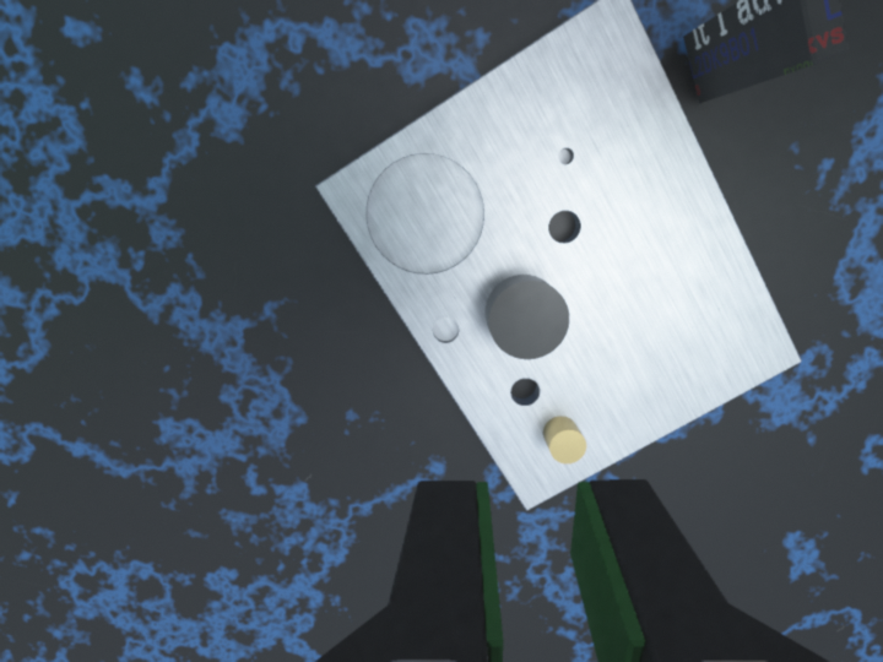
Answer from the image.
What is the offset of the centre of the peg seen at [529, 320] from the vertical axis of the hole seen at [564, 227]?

Around 4 cm.

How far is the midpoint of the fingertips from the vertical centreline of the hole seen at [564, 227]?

Around 5 cm.

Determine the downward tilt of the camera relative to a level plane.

Around 76°.

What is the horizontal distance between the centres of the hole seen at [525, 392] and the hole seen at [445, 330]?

Around 4 cm.

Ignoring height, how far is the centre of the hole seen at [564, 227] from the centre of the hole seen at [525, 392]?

Around 7 cm.

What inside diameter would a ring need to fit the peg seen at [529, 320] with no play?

Around 3 cm.

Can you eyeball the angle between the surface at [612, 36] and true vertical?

Around 90°.

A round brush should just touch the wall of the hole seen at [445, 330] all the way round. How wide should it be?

Around 1 cm.

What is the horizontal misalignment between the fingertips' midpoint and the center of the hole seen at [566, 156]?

Around 7 cm.

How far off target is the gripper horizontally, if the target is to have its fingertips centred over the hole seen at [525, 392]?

Around 4 cm.

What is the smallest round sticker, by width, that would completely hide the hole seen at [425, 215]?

Around 4 cm.

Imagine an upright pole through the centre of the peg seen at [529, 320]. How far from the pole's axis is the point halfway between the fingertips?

Around 2 cm.

